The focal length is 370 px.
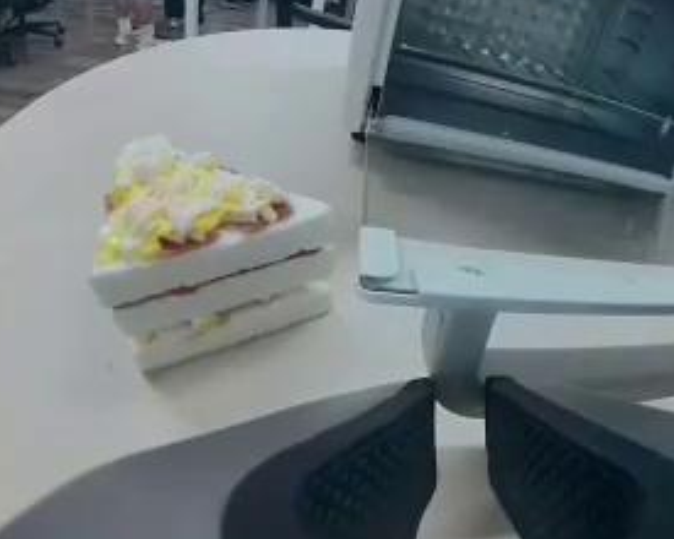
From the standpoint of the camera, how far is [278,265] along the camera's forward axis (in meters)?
0.148

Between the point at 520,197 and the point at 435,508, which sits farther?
the point at 520,197

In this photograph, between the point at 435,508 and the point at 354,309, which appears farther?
the point at 354,309

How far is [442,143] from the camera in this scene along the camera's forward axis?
10.80 inches

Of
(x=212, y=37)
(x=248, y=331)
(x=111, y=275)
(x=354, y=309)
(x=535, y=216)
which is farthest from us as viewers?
(x=212, y=37)

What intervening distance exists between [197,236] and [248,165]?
15.6cm

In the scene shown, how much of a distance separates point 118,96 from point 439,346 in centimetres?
37.2

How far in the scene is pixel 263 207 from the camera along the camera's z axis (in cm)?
13.3

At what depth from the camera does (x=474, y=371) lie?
109mm

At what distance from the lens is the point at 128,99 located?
12.70 inches

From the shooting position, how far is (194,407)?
0.150 meters

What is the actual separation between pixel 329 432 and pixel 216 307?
79 mm

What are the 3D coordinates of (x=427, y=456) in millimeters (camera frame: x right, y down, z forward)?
(24, 57, 107)

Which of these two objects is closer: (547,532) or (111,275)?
(547,532)

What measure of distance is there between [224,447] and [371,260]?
0.057m

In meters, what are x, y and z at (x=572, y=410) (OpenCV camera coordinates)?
(0.056, 0.038, 0.079)

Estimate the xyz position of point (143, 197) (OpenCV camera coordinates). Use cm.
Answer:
(-6.7, -2.3, 12.7)

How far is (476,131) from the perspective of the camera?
0.277 metres

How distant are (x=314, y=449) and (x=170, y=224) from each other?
0.273 ft

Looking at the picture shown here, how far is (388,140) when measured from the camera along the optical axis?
310 millimetres

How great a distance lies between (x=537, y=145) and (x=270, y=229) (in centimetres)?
25.7

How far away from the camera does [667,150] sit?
267 millimetres

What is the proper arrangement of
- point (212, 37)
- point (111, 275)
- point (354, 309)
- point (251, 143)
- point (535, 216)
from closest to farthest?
point (111, 275)
point (354, 309)
point (535, 216)
point (251, 143)
point (212, 37)
